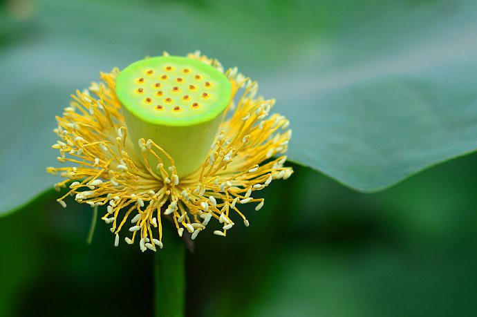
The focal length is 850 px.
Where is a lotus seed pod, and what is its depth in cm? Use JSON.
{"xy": [174, 107], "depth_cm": 25.4}
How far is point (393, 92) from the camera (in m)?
0.329
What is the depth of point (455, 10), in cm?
36.9
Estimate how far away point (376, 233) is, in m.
0.379
